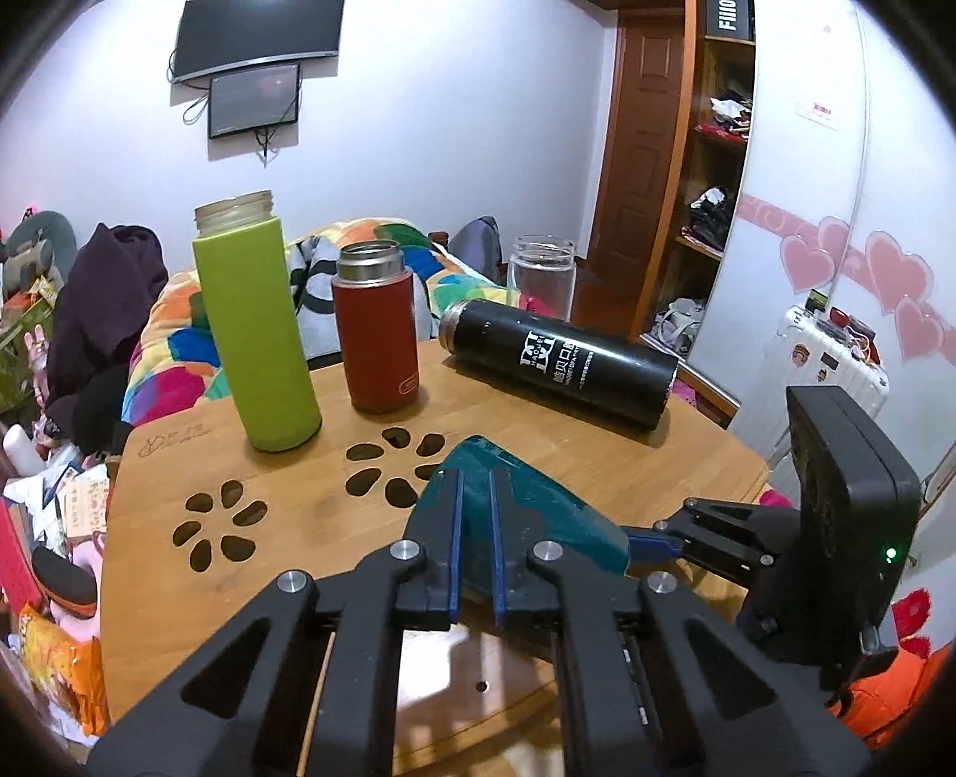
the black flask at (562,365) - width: 2.3 in
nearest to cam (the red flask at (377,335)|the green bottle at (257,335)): the green bottle
